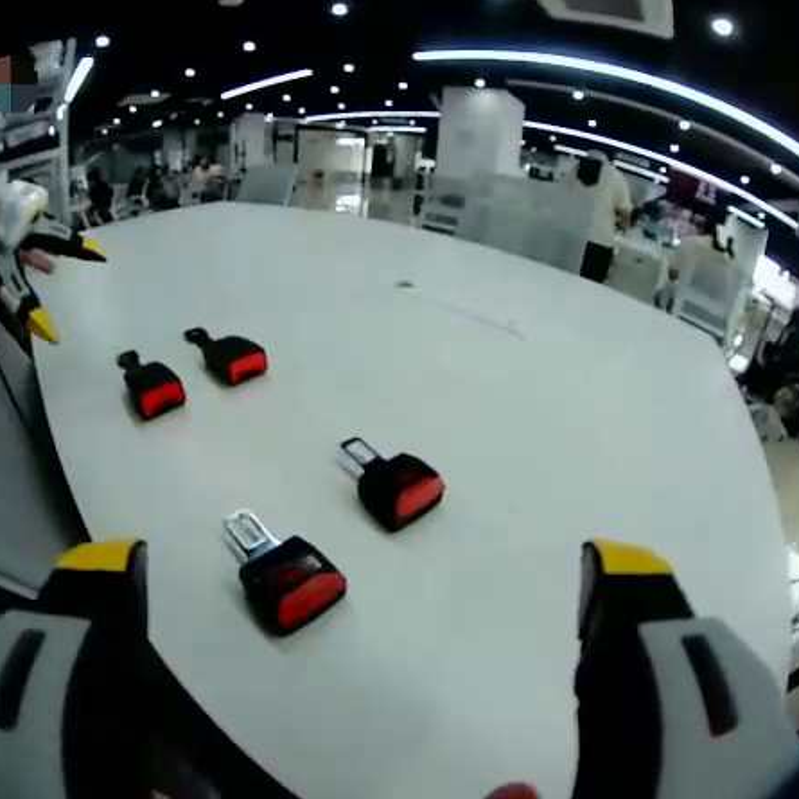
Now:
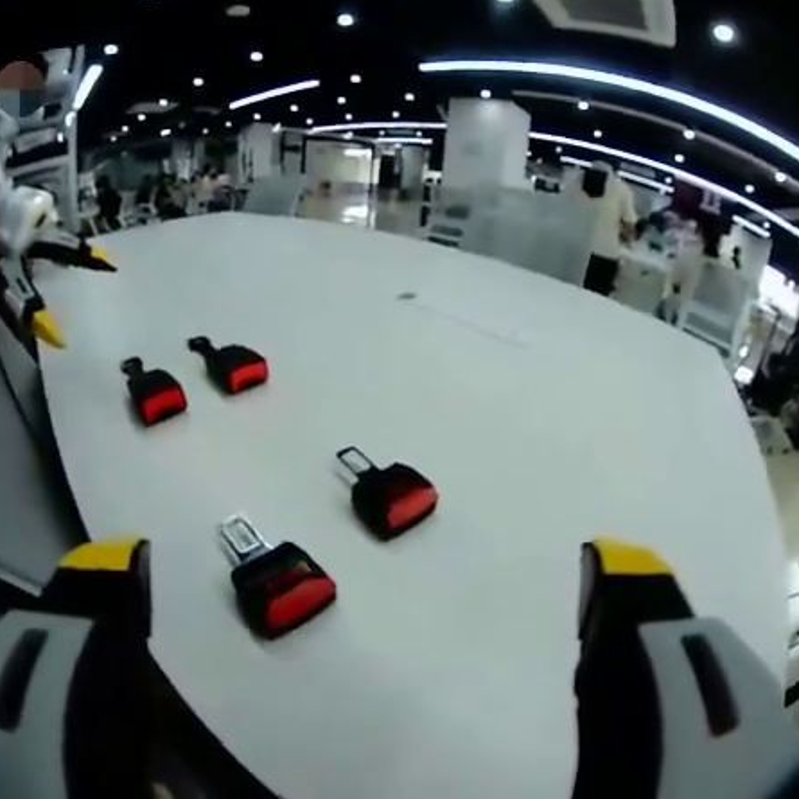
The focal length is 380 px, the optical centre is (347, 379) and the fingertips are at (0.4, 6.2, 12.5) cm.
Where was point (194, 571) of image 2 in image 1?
[200, 569]
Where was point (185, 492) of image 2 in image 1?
[190, 487]
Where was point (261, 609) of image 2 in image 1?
[271, 606]
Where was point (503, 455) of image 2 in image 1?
[504, 444]
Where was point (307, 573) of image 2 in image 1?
[317, 568]
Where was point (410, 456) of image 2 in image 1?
[414, 446]
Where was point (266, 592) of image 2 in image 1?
[275, 589]
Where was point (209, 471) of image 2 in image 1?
[212, 464]
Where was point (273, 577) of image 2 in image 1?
[282, 573]
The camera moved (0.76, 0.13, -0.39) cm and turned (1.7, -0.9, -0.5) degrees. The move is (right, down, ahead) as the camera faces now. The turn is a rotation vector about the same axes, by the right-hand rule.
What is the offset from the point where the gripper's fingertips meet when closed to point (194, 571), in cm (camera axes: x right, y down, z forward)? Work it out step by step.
Match in image 1: (200, 569)
Lens distortion: too large to triangulate
Depth ≈ 21.2 cm
Right of the camera ≈ -10.0 cm
Down from the camera ≈ 12.6 cm
Offset = (right, down, depth) − fingertips = (-10.0, 12.6, 21.2) − (0.4, 6.2, 12.5) = (-10.4, 6.4, 8.7) cm
Between the fingers? no
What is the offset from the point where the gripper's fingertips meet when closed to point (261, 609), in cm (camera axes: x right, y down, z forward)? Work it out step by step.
Match in image 1: (271, 606)
Lens distortion: too large to triangulate
Depth ≈ 17.5 cm
Right of the camera ≈ -4.7 cm
Down from the camera ≈ 12.5 cm
Offset = (right, down, depth) − fingertips = (-4.7, 12.5, 17.5) − (0.4, 6.2, 12.5) = (-5.1, 6.3, 5.0) cm
Between the fingers? no
